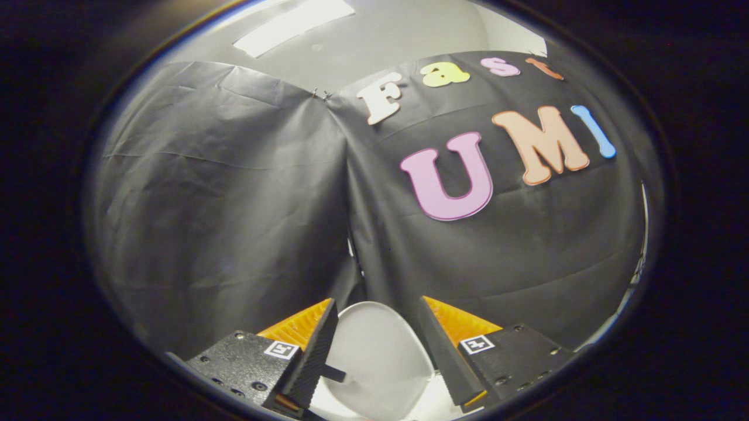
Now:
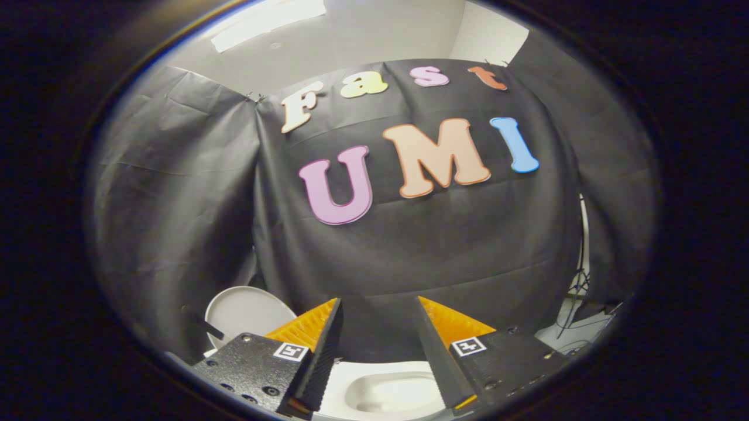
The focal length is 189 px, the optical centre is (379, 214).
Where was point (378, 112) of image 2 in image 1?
[475, 100]
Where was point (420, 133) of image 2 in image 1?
[525, 119]
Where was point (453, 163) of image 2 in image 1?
[560, 149]
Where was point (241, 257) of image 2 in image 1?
[337, 265]
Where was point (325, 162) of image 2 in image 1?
[433, 152]
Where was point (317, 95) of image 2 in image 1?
[398, 85]
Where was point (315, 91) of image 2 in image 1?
[394, 82]
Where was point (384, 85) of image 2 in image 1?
[465, 75]
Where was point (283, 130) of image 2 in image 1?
[370, 121]
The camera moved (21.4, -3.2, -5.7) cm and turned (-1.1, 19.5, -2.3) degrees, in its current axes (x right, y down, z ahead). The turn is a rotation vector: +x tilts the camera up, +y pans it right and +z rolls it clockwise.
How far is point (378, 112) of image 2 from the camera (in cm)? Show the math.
Same point in image 1: (475, 100)
Lens distortion: too large to triangulate
Depth by eye ≈ 72.3 cm
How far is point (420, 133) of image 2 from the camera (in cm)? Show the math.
Same point in image 1: (525, 119)
Lens distortion: too large to triangulate
Depth by eye ≈ 66.6 cm
